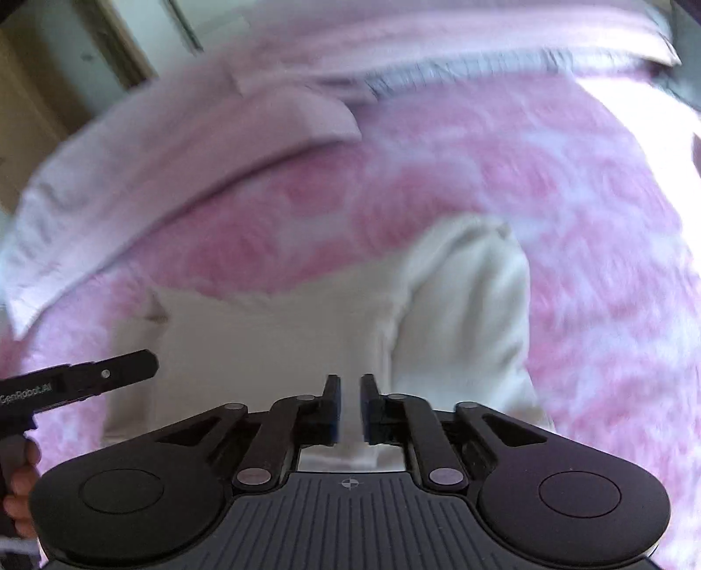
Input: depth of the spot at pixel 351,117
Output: 33 centimeters
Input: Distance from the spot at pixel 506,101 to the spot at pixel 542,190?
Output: 18 centimeters
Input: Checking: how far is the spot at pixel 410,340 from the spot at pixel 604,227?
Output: 18 centimeters
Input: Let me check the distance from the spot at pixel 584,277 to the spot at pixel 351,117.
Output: 30 centimeters
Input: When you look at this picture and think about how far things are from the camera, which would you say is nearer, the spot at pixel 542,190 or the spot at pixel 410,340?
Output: the spot at pixel 410,340
